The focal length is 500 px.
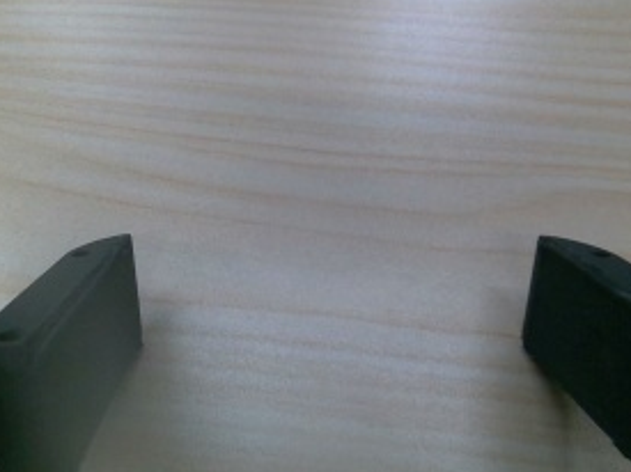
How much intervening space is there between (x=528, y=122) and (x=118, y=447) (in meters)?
0.124

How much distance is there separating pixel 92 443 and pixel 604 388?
86 millimetres

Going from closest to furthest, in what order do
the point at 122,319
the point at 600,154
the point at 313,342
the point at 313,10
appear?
1. the point at 122,319
2. the point at 313,342
3. the point at 600,154
4. the point at 313,10

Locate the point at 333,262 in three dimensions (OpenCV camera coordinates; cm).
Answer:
(0.4, 0.6, 11.2)

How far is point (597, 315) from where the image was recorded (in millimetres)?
74

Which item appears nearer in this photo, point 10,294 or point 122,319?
point 122,319

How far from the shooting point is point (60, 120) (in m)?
0.127

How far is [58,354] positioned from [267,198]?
6.8 centimetres

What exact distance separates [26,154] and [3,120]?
0.015 metres

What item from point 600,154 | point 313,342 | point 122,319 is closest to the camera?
point 122,319

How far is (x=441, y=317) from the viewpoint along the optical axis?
10.7 cm

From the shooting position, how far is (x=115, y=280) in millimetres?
75

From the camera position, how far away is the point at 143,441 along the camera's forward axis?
9.2 cm

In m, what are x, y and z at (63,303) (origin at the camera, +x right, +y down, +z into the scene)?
(-0.032, 0.009, 0.061)

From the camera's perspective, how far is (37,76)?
135 mm

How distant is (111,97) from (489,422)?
121 mm

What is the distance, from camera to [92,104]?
0.429 feet

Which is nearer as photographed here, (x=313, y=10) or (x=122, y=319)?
(x=122, y=319)

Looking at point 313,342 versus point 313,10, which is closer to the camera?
point 313,342

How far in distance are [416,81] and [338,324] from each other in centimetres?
7.5

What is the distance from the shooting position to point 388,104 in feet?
0.444

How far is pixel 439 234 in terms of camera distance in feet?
0.383

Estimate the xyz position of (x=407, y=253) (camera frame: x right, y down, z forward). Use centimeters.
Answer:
(2.1, 0.4, 11.4)
